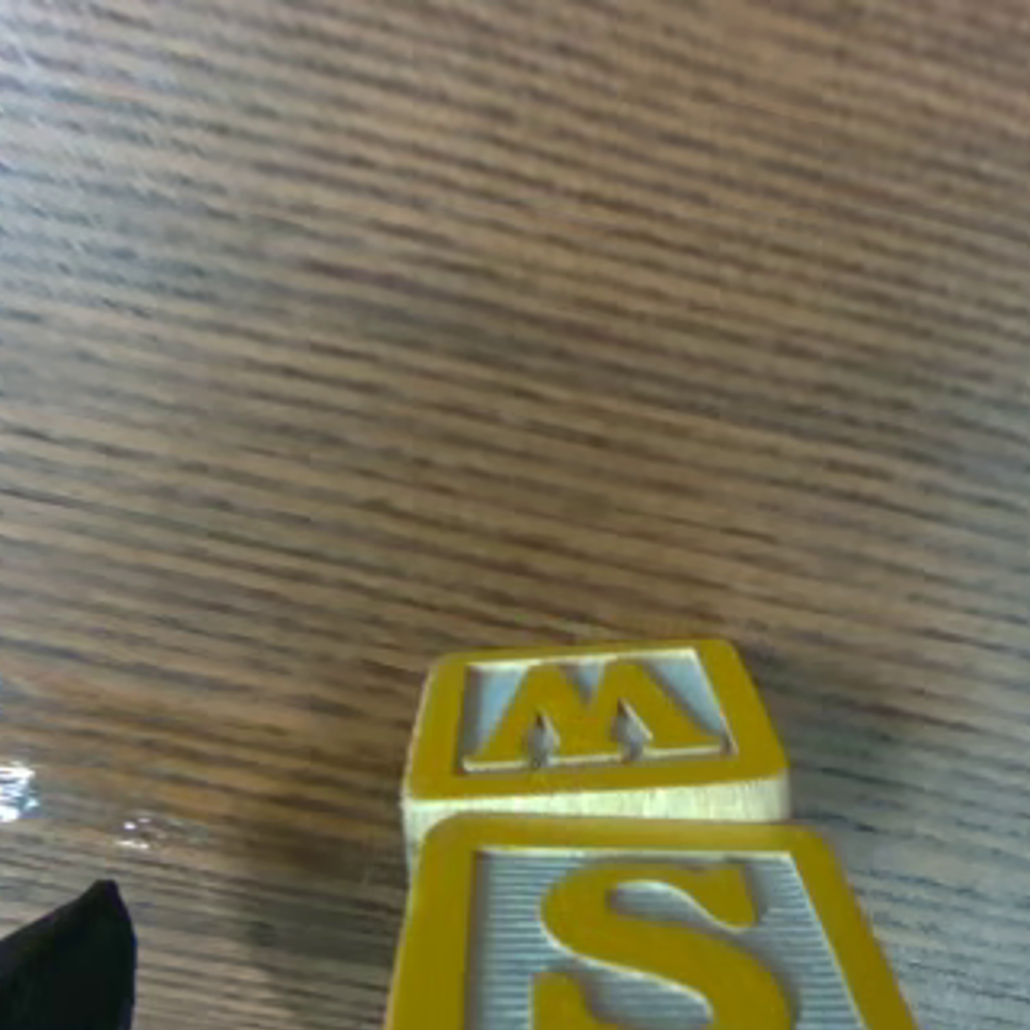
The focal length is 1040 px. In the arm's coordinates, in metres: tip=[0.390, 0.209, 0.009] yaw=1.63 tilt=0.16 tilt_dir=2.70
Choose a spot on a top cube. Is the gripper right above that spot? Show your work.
Top cube: at (612, 730)
Going straight down, the gripper lands at: (593, 842)
Offset right in the picture ≈ 0.000 m
Offset up in the picture ≈ 0.022 m
Picture right, in the arm's axes = (cos(yaw), sin(yaw)) = (cos(1.63), sin(1.63)) = (-0.059, 0.998)
Picture up, in the arm's axes = (-sin(yaw), cos(yaw)) = (-0.998, -0.059)
Move = offset right × picture right + offset up × picture up = 0.000 × (-0.059, 0.998) + 0.022 × (-0.998, -0.059) = (-0.022, -0.001) m
Goal = tip + move = (0.390, 0.209) + (-0.022, -0.001) = (0.368, 0.208) m
Distance to move = √((-0.022)² + (-0.001)²) = 0.022 m
Lined up (within 0.02 m)? 0.022 ≥ 0.02, so no
